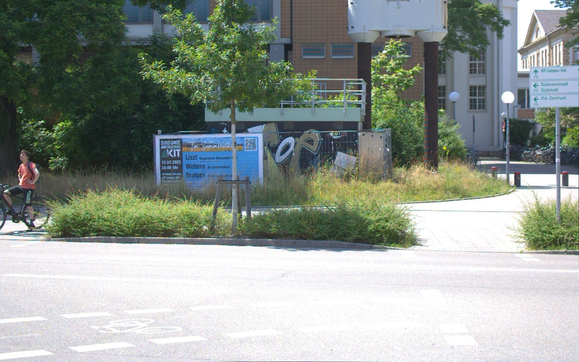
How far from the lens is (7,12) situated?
3235 cm

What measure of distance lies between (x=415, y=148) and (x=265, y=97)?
66.2 ft

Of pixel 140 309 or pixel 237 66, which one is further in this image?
pixel 237 66

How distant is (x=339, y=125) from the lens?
3113cm

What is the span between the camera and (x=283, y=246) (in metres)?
20.0

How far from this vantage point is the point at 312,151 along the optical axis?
31197 millimetres

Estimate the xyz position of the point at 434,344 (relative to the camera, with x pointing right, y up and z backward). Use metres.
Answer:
(1.29, -1.46, -9.09)

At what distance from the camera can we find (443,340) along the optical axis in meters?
9.19

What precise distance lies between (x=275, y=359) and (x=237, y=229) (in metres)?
12.9

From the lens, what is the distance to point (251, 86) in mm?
20165

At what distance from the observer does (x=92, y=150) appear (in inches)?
1602

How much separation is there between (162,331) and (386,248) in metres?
9.92

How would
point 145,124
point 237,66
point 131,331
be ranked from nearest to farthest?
1. point 131,331
2. point 237,66
3. point 145,124

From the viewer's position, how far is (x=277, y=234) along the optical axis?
20493 millimetres

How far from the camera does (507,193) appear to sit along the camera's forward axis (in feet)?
103

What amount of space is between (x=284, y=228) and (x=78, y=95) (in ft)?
46.7

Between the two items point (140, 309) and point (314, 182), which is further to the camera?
point (314, 182)

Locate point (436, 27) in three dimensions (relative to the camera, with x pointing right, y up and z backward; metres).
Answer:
(5.26, 5.28, -36.56)

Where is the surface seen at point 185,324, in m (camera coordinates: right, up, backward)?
(-1.01, -1.45, -10.22)

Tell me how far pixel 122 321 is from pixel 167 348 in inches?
60.0

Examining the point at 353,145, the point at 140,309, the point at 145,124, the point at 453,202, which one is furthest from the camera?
the point at 145,124

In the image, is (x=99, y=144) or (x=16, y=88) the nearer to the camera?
(x=16, y=88)

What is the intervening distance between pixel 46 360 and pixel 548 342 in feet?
14.3
